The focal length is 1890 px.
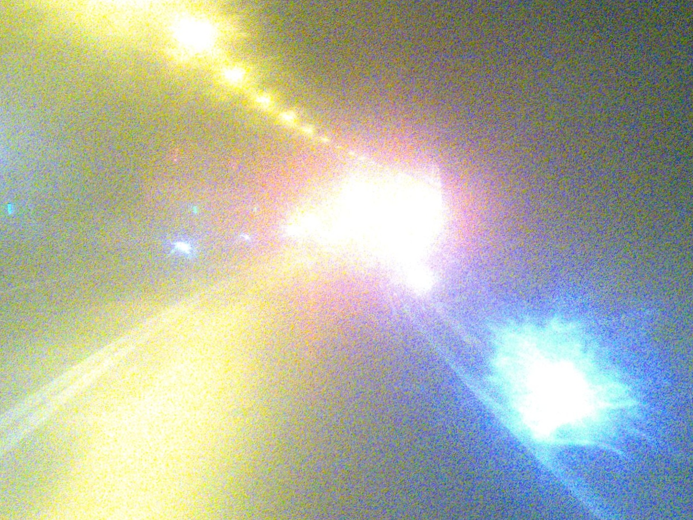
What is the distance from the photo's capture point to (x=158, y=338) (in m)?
21.7

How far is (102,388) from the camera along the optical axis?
1586cm

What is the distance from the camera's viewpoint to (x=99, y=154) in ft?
216

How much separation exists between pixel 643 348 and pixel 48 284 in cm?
2011

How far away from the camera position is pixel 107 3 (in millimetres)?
32578

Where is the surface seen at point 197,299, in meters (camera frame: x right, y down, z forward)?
(-2.39, 0.63, 30.36)

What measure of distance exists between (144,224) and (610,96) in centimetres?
4516

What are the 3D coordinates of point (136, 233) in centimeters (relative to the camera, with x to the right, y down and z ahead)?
(-720, -91, 6454)

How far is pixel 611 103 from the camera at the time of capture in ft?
69.0

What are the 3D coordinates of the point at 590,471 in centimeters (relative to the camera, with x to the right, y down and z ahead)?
(141, 122, 1107)

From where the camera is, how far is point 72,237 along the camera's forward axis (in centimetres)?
6142

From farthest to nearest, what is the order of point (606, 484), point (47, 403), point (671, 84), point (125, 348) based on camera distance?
point (125, 348), point (671, 84), point (47, 403), point (606, 484)

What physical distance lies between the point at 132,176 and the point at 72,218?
5193mm

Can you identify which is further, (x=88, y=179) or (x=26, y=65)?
(x=88, y=179)

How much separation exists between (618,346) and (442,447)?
6400 millimetres

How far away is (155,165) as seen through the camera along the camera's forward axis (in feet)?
218

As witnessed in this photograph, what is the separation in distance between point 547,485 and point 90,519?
2811 millimetres

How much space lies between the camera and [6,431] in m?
12.7

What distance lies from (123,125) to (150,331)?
43.6 meters

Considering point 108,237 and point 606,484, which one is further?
point 108,237

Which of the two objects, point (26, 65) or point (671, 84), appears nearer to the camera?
point (671, 84)

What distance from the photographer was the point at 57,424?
43.6ft

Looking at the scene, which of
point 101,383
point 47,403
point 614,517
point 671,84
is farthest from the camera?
point 671,84
